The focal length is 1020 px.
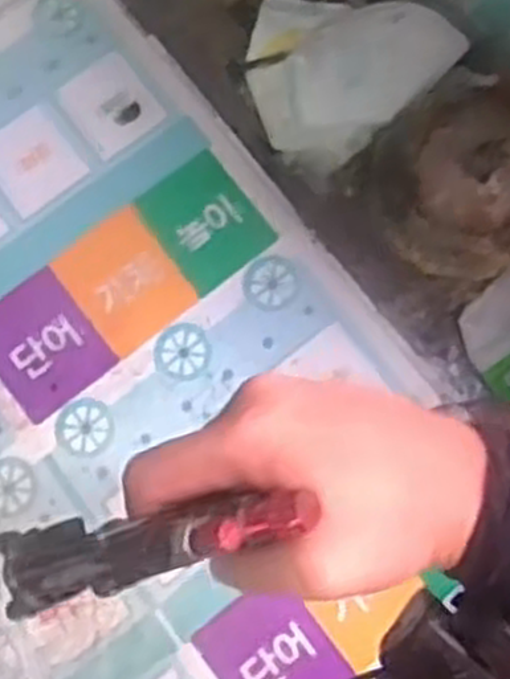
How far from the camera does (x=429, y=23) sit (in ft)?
2.160

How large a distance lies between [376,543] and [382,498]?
1.6 centimetres

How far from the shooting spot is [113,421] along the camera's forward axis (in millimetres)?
714

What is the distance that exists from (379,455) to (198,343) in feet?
1.131

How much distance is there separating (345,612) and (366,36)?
1.262ft

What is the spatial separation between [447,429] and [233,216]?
358 mm

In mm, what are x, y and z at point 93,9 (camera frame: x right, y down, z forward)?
(-122, -248, 746)

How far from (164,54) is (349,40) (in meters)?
0.153

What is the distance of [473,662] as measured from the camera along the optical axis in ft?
1.300

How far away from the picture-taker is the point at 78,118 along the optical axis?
2.384ft

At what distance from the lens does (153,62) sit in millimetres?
746

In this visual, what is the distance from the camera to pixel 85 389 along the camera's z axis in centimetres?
71.8

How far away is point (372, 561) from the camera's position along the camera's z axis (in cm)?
37.6

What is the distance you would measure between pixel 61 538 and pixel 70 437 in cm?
30.1

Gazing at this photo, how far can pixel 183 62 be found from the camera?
2.469ft

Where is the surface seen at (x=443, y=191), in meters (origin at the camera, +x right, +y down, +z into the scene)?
(0.112, -0.089, 0.607)

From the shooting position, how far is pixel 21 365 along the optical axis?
0.720 meters

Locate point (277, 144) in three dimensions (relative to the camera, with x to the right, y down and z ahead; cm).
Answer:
(1.6, -14.2, 73.5)
